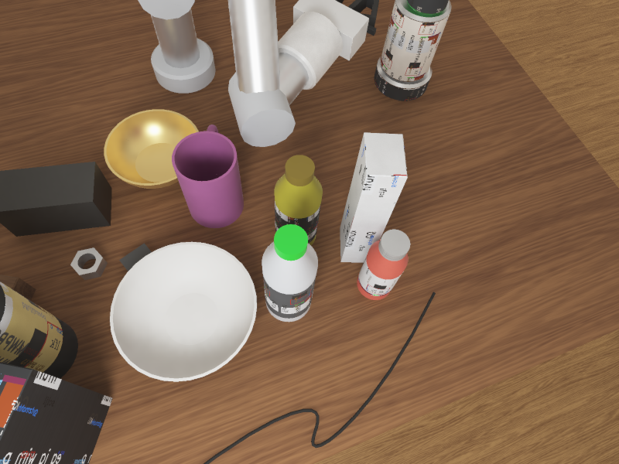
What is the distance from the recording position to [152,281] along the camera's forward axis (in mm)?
525

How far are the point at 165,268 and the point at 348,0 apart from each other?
584 millimetres

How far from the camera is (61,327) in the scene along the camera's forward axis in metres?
0.48

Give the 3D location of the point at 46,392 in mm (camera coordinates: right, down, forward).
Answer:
(-206, 126, 353)

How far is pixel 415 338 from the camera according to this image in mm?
533

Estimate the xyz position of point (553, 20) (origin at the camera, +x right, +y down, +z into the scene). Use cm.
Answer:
(99.4, -86.1, 183.0)

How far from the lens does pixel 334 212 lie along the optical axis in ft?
1.98

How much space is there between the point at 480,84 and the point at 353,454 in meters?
0.86

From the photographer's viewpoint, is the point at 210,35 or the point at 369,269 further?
the point at 210,35

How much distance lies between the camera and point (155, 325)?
0.52 m

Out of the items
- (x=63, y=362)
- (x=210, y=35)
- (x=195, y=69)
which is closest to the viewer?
(x=63, y=362)

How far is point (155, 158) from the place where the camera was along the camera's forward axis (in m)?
0.62

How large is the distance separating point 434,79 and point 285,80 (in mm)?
290

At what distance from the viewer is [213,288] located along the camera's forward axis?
0.54 meters

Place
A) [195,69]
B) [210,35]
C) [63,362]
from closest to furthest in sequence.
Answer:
[63,362] → [195,69] → [210,35]

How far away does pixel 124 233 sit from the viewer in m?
0.57

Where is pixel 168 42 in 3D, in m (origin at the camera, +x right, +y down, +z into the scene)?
(-0.194, -0.262, 0.619)

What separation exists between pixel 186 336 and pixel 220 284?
0.07 meters

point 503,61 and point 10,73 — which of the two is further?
point 503,61

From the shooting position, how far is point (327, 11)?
23.76 inches

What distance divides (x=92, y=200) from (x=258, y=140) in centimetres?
20.9

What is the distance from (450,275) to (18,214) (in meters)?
0.53

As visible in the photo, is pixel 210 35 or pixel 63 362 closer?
pixel 63 362
